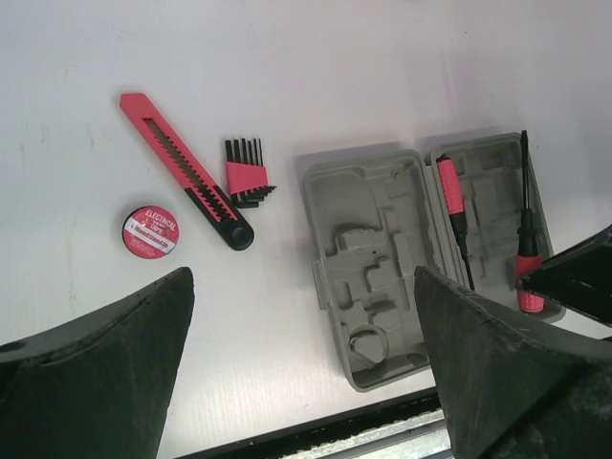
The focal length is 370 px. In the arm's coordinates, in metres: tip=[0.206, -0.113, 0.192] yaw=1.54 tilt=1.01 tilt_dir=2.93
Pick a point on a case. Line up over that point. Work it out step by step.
Case: pixel (375, 209)
Where the gripper would land: (249, 274)
Gap right in the picture ≈ 0.116 m
Gap up in the picture ≈ 0.058 m
Picture right, in the arm's axes = (cos(yaw), sin(yaw)) = (cos(1.54), sin(1.54)) = (0.031, 1.000)
Picture up, in the arm's axes = (-sin(yaw), cos(yaw)) = (-1.000, 0.031)
Move = gap right × picture right + gap up × picture up = 0.116 × (0.031, 1.000) + 0.058 × (-1.000, 0.031) = (-0.054, 0.118) m
Target = tip + move = (0.206, -0.113) + (-0.054, 0.118) = (0.152, 0.005) m
Length of the move = √((-0.054)² + 0.118²) = 0.130 m
Lined up before moving (within 0.02 m)? 0.130 ≥ 0.02, so no
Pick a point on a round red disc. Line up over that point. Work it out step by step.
Round red disc: pixel (149, 229)
Where the gripper would land: (249, 274)
Gap right in the picture ≈ -0.080 m
Gap up in the picture ≈ 0.037 m
Picture right, in the arm's axes = (cos(yaw), sin(yaw)) = (cos(1.54), sin(1.54)) = (0.031, 1.000)
Picture up, in the arm's axes = (-sin(yaw), cos(yaw)) = (-1.000, 0.031)
Move = gap right × picture right + gap up × picture up = -0.080 × (0.031, 1.000) + 0.037 × (-1.000, 0.031) = (-0.039, -0.079) m
Target = tip + move = (0.206, -0.113) + (-0.039, -0.079) = (0.167, -0.192) m
Length of the move = √((-0.039)² + (-0.079)²) = 0.088 m
Lined up before moving (within 0.02 m)? 0.088 ≥ 0.02, so no
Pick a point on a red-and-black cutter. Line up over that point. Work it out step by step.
Red-and-black cutter: pixel (147, 120)
Where the gripper would land: (249, 274)
Gap right in the picture ≈ -0.086 m
Gap up in the picture ≈ 0.127 m
Picture right, in the arm's axes = (cos(yaw), sin(yaw)) = (cos(1.54), sin(1.54)) = (0.031, 1.000)
Picture up, in the arm's axes = (-sin(yaw), cos(yaw)) = (-1.000, 0.031)
Move = gap right × picture right + gap up × picture up = -0.086 × (0.031, 1.000) + 0.127 × (-1.000, 0.031) = (-0.130, -0.082) m
Target = tip + move = (0.206, -0.113) + (-0.130, -0.082) = (0.076, -0.195) m
Length of the move = √((-0.130)² + (-0.082)²) = 0.154 m
Lined up before moving (within 0.02 m)? 0.154 ≥ 0.02, so no
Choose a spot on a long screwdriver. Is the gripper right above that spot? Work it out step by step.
Long screwdriver: pixel (528, 257)
Where the gripper would land: (249, 274)
Gap right in the picture ≈ 0.242 m
Gap up in the picture ≈ 0.010 m
Picture right, in the arm's axes = (cos(yaw), sin(yaw)) = (cos(1.54), sin(1.54)) = (0.031, 1.000)
Picture up, in the arm's axes = (-sin(yaw), cos(yaw)) = (-1.000, 0.031)
Move = gap right × picture right + gap up × picture up = 0.242 × (0.031, 1.000) + 0.010 × (-1.000, 0.031) = (-0.002, 0.242) m
Target = tip + move = (0.206, -0.113) + (-0.002, 0.242) = (0.204, 0.129) m
Length of the move = √((-0.002)² + 0.242²) = 0.242 m
Lined up (within 0.02 m)? 0.242 ≥ 0.02, so no
